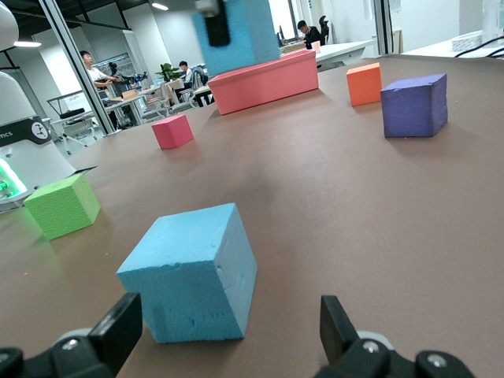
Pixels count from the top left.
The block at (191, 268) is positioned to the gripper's left.
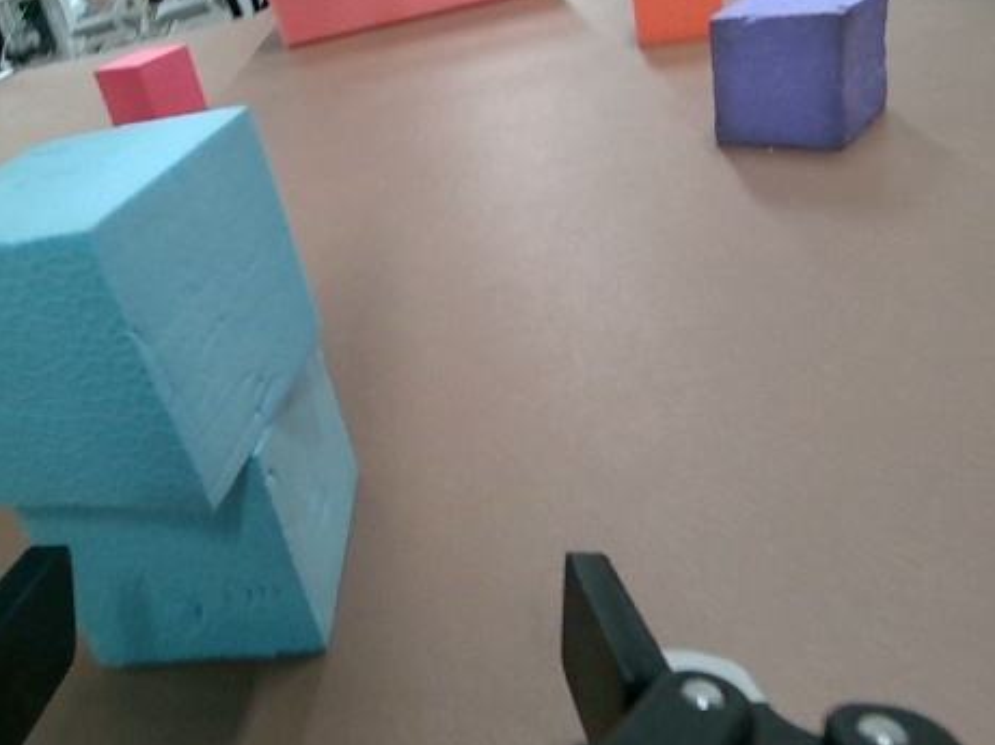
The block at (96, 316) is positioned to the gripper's left.
